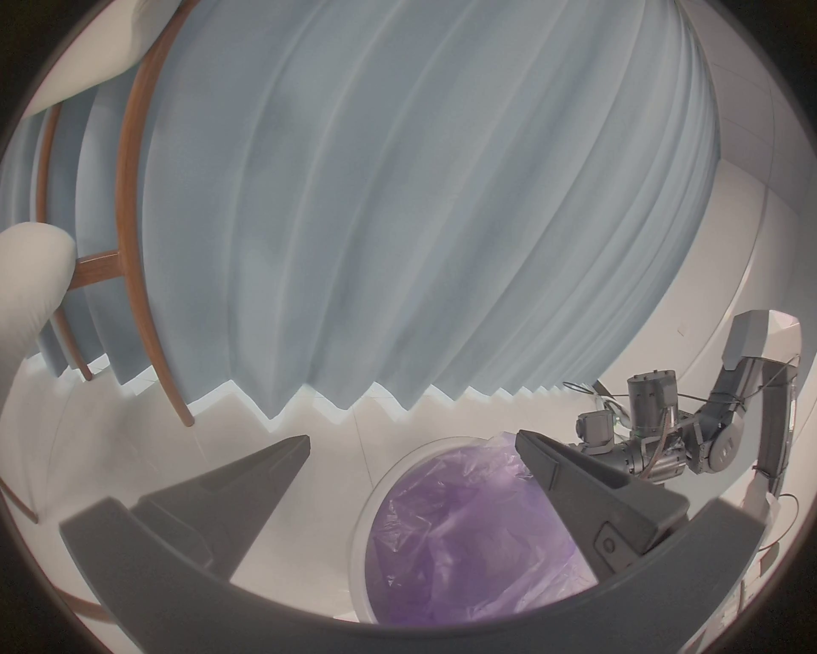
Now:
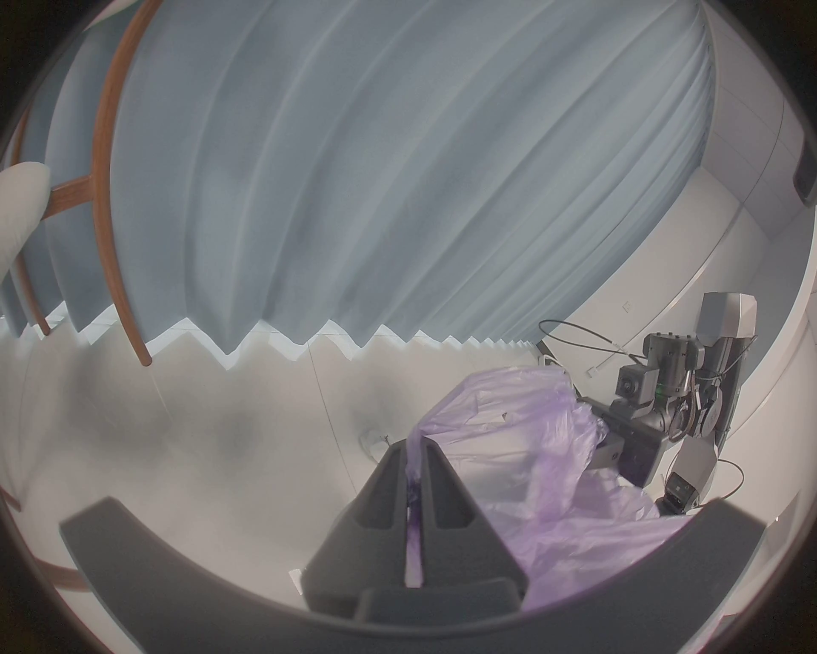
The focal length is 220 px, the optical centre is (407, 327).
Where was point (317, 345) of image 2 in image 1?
[362, 408]
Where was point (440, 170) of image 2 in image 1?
[478, 224]
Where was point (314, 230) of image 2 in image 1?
[355, 299]
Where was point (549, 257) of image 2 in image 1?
[598, 295]
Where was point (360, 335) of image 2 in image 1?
[406, 399]
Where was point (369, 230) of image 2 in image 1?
[411, 296]
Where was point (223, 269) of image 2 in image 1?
[264, 340]
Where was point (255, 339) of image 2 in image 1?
[299, 403]
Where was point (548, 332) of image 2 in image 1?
[602, 372]
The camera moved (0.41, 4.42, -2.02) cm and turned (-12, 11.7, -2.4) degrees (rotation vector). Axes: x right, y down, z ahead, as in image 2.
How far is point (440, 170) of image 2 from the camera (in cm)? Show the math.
Match in image 1: (478, 224)
Lens distortion: too large to triangulate
Depth: about 41.6 cm
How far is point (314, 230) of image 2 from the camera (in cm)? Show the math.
Match in image 1: (355, 299)
Lens distortion: too large to triangulate
Depth: about 38.0 cm
